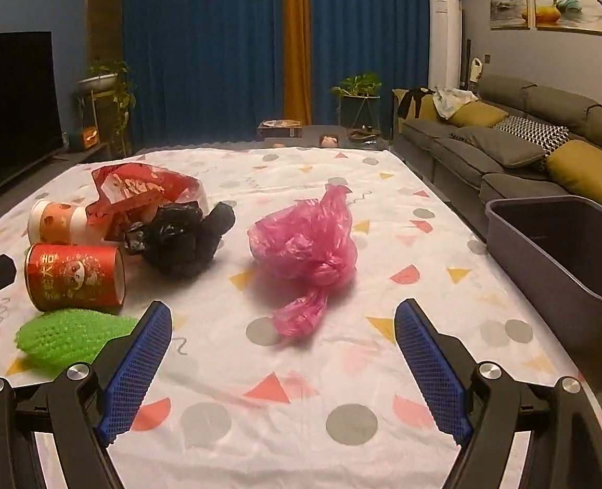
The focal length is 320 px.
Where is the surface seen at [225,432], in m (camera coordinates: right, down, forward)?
(-0.045, 0.116, 0.170)

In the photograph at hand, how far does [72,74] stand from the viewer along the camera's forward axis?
172.4cm

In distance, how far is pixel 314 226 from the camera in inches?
10.78

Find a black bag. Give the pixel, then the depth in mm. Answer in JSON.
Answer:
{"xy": [180, 242], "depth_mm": 273}

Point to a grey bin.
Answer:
(580, 258)

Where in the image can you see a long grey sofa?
(566, 106)

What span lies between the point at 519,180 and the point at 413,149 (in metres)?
1.125

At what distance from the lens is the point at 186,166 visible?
22.86 inches

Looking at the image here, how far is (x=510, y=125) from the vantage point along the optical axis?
68.83 inches

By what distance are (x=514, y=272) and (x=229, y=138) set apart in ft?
10.720

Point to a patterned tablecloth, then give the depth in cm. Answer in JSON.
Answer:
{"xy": [284, 429], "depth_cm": 17.4}

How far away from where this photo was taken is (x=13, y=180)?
121.6 centimetres

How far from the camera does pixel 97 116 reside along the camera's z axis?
74.79 inches

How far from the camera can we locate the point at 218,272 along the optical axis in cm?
30.9

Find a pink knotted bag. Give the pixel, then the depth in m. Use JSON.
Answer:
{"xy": [310, 253], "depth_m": 0.260}

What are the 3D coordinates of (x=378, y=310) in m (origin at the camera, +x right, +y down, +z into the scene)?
(0.066, 0.057, 0.267)

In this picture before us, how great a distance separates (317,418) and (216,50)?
3360 mm

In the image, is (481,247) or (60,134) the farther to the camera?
(60,134)

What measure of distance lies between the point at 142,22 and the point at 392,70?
270.3cm

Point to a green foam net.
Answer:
(71, 338)

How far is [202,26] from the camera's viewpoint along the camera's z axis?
2562 millimetres

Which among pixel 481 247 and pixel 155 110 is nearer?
pixel 481 247

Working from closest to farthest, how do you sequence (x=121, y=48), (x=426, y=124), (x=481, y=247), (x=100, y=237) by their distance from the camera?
(x=100, y=237) → (x=481, y=247) → (x=426, y=124) → (x=121, y=48)
